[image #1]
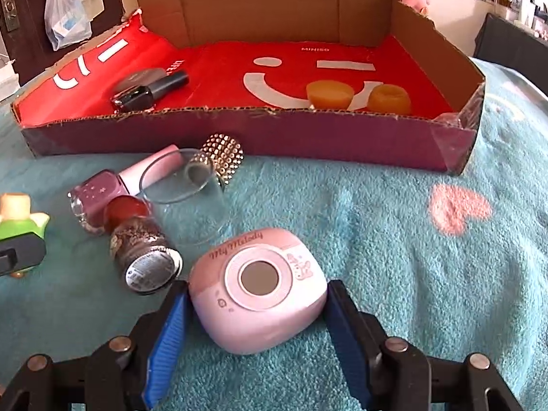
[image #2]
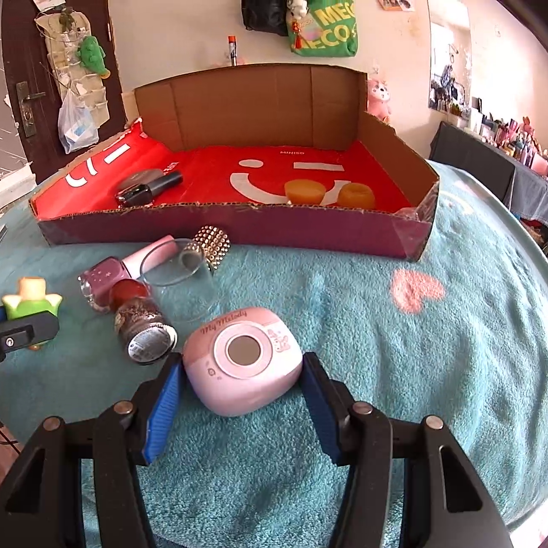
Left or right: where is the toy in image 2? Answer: left
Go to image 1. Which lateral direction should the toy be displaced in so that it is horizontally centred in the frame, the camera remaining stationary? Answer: right
